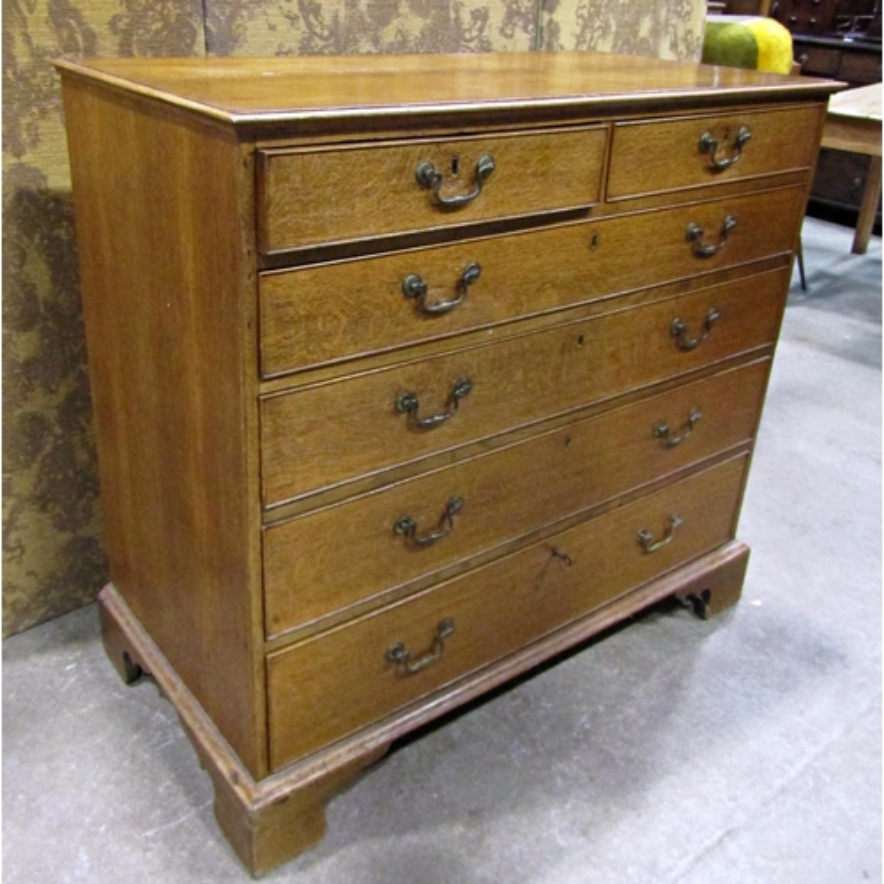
So how far away from us is the drawer handle at x=437, y=181 in this picture? [cm] -> 215 centimeters
What's the range from the camera to the wooden chest of drawers at x=412, y=379? [cm] -> 228 centimeters
Measure how far the wooden chest of drawers at x=412, y=379 and the drawer handle at x=437, y=181 are from each other. [cm] -> 31 centimeters
